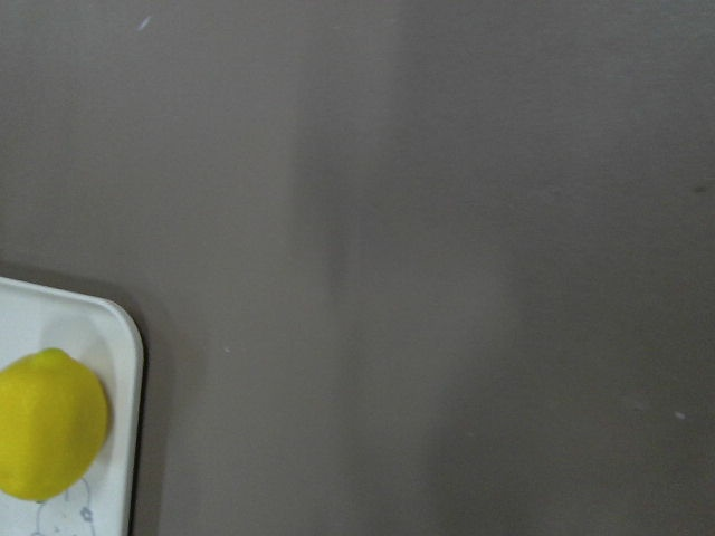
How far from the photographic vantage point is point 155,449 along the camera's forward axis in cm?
31.8

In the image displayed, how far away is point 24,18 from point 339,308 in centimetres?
29.5

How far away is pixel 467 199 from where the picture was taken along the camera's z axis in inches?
9.51

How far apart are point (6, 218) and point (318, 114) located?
0.811 ft

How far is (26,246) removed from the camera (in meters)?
0.352

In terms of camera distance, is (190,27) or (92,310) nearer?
(190,27)

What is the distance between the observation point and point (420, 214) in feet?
0.820

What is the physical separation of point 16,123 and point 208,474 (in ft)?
0.880

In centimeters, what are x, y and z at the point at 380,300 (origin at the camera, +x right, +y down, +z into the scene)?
(1.1, 1.7, 26.0)

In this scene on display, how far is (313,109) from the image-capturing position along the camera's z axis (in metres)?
0.268

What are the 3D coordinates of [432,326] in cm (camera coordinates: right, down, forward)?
(3.6, 2.9, 25.0)

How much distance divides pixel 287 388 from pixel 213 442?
62mm

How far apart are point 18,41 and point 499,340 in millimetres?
364

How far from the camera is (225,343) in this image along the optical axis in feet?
0.970

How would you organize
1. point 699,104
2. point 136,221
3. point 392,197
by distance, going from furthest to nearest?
1. point 136,221
2. point 392,197
3. point 699,104

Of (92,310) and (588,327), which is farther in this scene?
(92,310)

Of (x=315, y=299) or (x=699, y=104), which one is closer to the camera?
(x=699, y=104)

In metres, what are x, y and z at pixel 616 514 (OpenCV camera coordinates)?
(0.112, 0.108, 0.224)

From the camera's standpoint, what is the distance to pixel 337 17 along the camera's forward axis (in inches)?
10.26

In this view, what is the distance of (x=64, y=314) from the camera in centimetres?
33.9

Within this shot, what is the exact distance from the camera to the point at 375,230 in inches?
10.18

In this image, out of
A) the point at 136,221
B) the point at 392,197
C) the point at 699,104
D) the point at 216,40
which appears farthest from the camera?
the point at 136,221

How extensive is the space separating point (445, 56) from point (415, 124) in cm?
3.4
